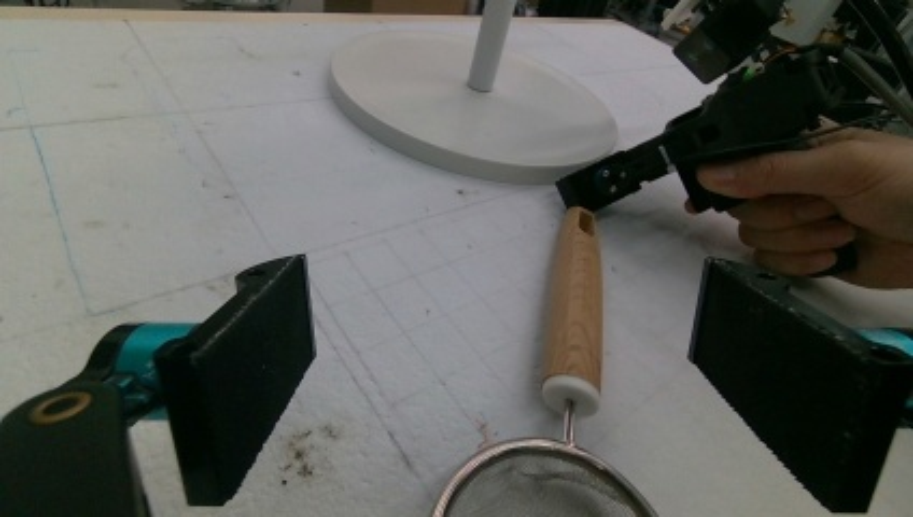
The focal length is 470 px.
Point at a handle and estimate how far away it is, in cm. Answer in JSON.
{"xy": [571, 380], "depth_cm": 15.6}
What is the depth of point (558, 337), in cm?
17.3
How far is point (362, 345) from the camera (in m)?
0.17
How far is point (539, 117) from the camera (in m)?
0.33
